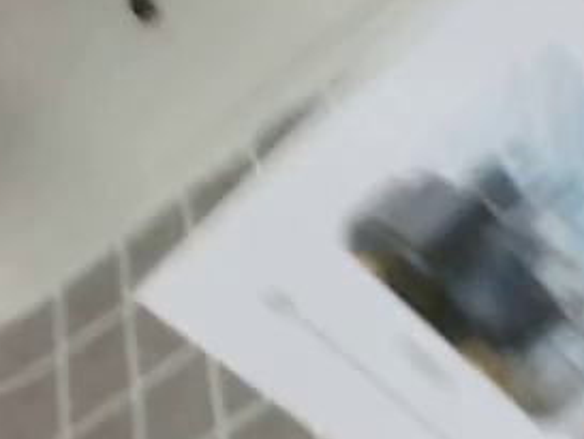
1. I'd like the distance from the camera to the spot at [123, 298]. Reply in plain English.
Roughly 574 mm.
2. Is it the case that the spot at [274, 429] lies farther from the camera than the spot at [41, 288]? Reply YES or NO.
NO.
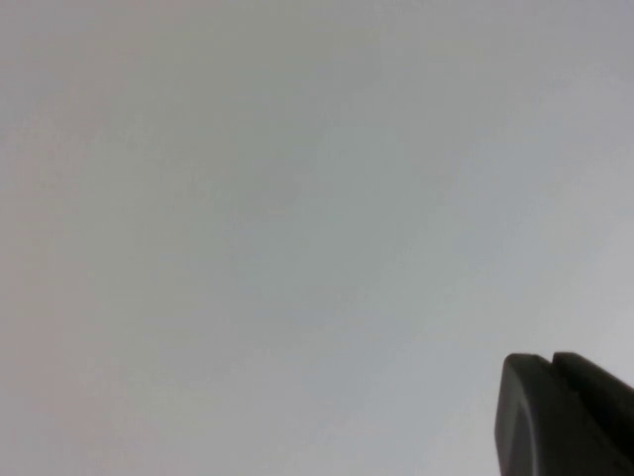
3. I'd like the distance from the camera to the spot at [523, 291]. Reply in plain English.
Roughly 474 mm.
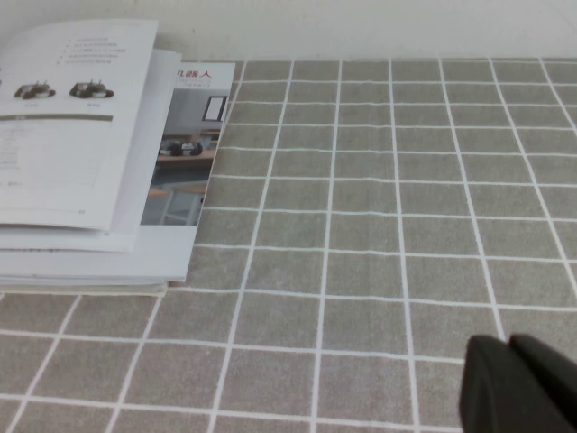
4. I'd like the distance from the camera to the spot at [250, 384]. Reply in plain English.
Roughly 287 mm.
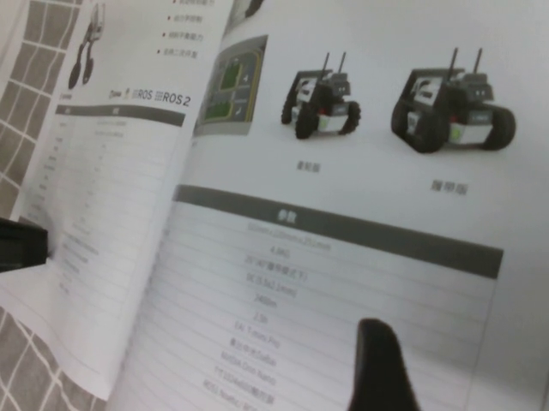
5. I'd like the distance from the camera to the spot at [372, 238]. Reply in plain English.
Roughly 160 mm.
